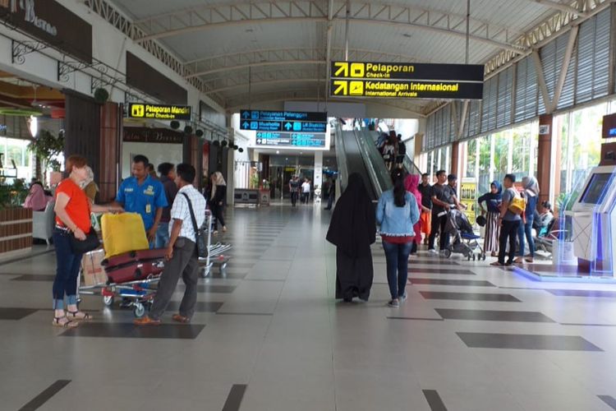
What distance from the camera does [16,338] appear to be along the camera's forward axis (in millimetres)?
4867

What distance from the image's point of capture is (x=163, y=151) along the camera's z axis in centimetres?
2411

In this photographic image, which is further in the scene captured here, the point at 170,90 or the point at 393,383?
the point at 170,90

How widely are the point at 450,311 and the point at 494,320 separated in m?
0.53

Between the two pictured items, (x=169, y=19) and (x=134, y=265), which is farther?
(x=169, y=19)

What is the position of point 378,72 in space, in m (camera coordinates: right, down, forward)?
(1.37, -2.60, 11.27)

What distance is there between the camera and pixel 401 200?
6.57 m

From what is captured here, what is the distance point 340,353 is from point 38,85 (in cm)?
1233

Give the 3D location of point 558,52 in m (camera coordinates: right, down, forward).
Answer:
(6.48, -3.97, 14.91)

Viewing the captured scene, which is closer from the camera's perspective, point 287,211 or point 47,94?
point 47,94

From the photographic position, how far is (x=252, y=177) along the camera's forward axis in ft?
127

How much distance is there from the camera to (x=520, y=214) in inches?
385

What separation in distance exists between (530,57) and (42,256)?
1412cm

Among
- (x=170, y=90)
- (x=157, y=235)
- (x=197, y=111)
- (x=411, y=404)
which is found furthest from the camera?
(x=197, y=111)

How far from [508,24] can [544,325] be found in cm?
1262

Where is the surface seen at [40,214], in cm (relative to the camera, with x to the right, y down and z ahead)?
(-553, 18, 1190)

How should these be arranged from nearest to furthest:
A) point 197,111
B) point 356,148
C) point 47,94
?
point 47,94 → point 197,111 → point 356,148

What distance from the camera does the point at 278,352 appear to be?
15.1ft

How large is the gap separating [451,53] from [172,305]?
16998 millimetres

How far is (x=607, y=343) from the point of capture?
518 centimetres

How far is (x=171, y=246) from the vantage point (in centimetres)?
529

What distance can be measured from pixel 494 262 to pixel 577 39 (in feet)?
22.0

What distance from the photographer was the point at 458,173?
24797mm
